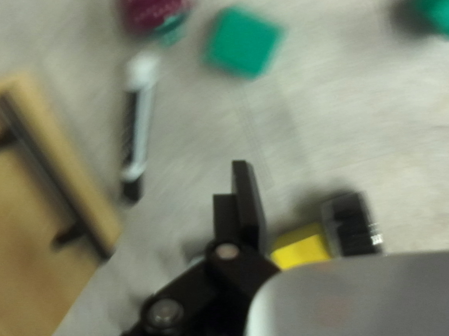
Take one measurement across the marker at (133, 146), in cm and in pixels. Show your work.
Actual size: about 12.1 cm
Edge pixels: (128, 200), (144, 51)
Size in pixels = sqrt((144 - 128)^2 + (200 - 51)^2) = 150 px
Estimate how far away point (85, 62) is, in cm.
31.4
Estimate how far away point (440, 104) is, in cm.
28.0
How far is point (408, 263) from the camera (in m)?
0.084
